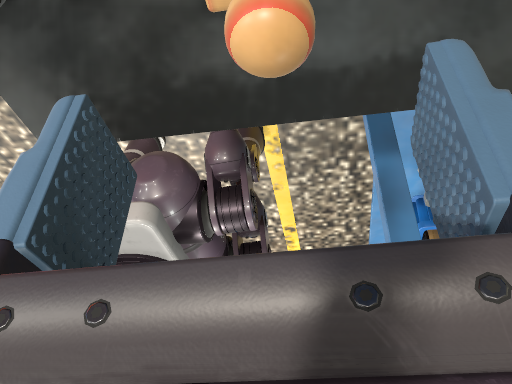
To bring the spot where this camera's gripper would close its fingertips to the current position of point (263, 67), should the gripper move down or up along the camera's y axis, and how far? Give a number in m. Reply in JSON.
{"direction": "up", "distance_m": 0.019}

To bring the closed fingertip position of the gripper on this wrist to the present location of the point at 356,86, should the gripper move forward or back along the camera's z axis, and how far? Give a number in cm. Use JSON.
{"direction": "forward", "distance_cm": 10.7}

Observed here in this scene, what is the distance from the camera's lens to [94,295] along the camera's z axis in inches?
2.77

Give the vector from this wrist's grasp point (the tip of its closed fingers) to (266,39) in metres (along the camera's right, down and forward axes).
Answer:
(0.003, -0.026, 0.002)

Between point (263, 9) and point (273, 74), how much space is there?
0.023 m

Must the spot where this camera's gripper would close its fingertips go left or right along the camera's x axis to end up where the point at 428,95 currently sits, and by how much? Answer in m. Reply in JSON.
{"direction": "right", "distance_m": 0.044}

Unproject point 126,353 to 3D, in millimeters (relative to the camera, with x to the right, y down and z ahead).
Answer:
(-20, 25, 63)

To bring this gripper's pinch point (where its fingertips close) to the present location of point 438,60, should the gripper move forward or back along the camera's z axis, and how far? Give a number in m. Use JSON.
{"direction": "back", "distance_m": 0.027}

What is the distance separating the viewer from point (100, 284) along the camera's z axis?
0.235ft

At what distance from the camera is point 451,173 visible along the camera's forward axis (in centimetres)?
9.8

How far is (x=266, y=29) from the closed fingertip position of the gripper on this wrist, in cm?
2.8

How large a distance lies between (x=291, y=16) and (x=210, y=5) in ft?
0.225

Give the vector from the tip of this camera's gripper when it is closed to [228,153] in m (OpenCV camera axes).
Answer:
(-0.055, -0.053, 0.683)

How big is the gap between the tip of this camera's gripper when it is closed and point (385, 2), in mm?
113

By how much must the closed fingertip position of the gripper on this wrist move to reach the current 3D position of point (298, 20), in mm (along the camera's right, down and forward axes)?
(13, -31, 1)

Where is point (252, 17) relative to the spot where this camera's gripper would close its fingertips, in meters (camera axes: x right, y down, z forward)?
(-0.002, -0.032, 0.000)

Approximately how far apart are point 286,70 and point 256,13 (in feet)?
0.073

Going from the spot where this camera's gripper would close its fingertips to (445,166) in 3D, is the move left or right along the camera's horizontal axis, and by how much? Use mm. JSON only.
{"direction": "right", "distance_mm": 46}

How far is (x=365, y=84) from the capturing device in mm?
235

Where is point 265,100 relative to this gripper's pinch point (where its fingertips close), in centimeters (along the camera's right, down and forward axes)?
(0.5, -3.2, 11.8)
